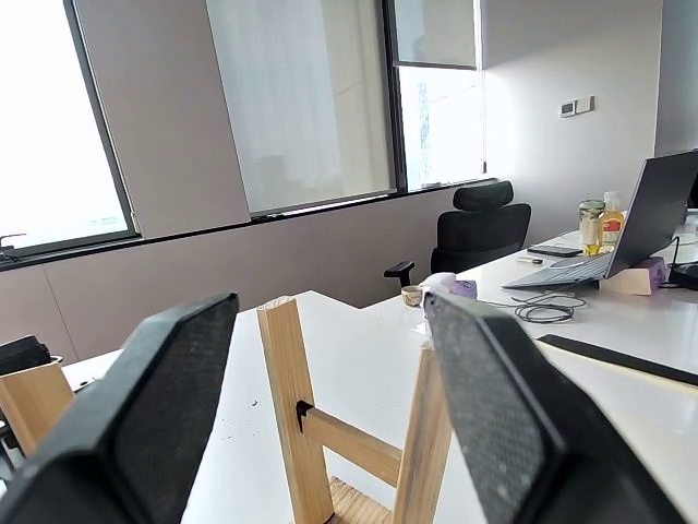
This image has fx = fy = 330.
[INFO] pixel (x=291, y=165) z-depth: 66.2 in
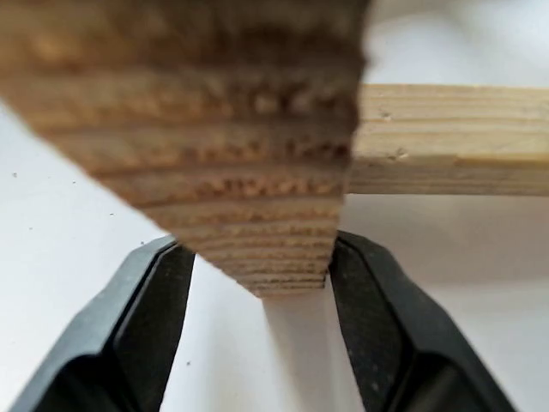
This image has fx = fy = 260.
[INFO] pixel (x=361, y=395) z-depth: 2.7 in
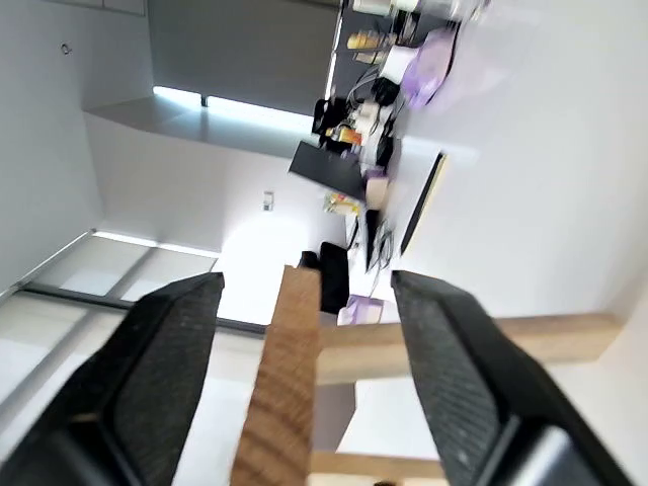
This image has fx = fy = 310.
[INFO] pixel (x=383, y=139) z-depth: 38.4 in
